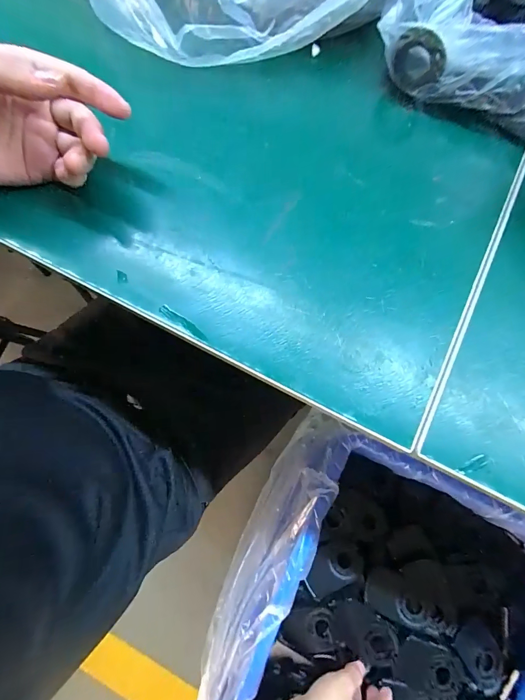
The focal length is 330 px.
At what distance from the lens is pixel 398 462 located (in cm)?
48.1

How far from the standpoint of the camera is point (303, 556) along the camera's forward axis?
446 millimetres

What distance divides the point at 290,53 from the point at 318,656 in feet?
2.340

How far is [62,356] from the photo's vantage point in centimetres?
45.7

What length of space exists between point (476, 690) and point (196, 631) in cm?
67.6

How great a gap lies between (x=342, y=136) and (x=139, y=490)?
487 millimetres

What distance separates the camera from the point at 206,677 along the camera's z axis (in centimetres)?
46.5

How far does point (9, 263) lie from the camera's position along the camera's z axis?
1298 millimetres

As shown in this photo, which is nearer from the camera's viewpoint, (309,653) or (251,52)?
(251,52)

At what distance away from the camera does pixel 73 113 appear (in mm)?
220

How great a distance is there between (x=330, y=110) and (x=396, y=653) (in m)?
0.684

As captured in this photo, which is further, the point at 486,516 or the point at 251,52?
the point at 486,516

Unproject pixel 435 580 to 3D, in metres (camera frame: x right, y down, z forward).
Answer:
(0.248, 0.331, 0.474)

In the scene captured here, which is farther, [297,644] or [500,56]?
[297,644]

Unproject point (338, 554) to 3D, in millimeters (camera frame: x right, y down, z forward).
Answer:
(115, 311, 501)

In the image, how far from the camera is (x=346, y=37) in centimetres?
29.9

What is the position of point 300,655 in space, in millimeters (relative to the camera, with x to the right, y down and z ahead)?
(53, 432, 466)

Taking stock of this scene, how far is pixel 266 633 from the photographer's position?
422 mm

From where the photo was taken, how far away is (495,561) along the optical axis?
1.642 feet

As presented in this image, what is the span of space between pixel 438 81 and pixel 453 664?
67.8 cm

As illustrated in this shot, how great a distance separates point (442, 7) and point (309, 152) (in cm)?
17.2

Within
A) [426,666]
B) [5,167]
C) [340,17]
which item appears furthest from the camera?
[426,666]

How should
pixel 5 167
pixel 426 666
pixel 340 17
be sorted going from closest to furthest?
pixel 5 167
pixel 340 17
pixel 426 666
